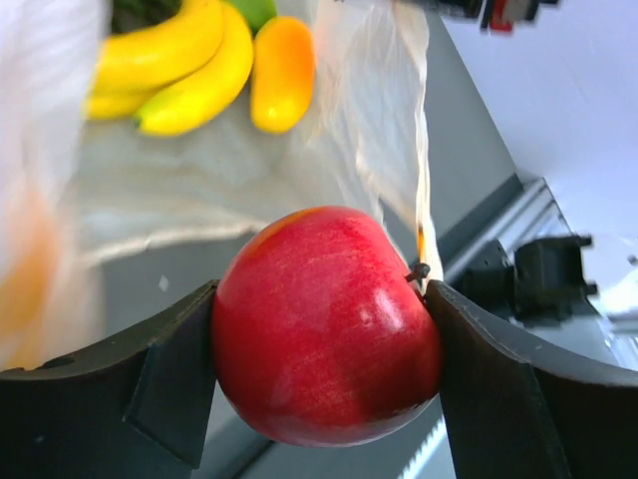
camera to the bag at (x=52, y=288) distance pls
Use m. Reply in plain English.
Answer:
Seen from the camera, the bag at (x=52, y=288) lies at a depth of 0.261 m.
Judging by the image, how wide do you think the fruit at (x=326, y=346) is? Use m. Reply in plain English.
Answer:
The physical width of the fruit at (x=326, y=346) comes out to 0.066 m.
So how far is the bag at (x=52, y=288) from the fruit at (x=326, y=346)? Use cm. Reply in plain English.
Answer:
The distance separating the bag at (x=52, y=288) and the fruit at (x=326, y=346) is roughly 24.3 cm.
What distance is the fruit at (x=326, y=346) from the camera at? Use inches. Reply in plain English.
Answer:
The distance from the camera to the fruit at (x=326, y=346) is 4.0 in.
